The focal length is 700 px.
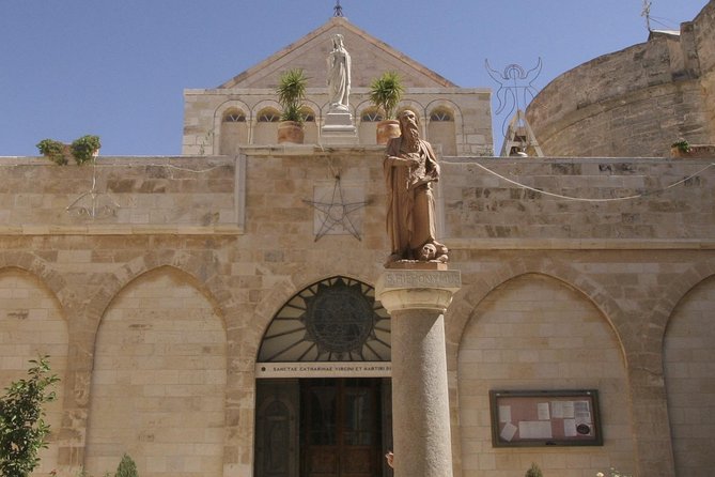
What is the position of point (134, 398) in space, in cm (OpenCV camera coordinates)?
(-390, 279, 1227)

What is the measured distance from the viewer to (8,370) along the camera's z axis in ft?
40.5

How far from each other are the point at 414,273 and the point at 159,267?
273 inches

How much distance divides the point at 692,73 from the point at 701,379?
12666 millimetres

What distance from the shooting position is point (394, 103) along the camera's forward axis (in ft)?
46.6

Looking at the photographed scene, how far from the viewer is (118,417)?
12172 millimetres

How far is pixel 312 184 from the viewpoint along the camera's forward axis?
13414 millimetres

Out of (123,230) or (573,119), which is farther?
(573,119)

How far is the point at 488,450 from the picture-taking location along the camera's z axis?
1220 cm

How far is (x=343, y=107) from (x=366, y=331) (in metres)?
4.54

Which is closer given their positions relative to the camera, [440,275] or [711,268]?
[440,275]

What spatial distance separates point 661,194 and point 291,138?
23.7ft

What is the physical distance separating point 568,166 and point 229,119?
11.6m

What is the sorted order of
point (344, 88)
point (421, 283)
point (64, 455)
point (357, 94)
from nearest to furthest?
point (421, 283)
point (64, 455)
point (344, 88)
point (357, 94)

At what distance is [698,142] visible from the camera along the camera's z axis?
70.4 feet

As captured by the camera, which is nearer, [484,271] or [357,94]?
[484,271]

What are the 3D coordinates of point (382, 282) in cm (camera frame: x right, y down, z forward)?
(26, 47, 742)

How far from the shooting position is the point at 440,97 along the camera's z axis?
21719mm

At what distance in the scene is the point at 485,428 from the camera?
12.3 metres

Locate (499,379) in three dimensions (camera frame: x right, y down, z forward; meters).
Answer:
(2.54, 2.51, 12.58)

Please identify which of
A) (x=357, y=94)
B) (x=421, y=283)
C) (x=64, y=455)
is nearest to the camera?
(x=421, y=283)

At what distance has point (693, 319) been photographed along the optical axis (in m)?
13.0

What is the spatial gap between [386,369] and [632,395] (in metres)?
4.36
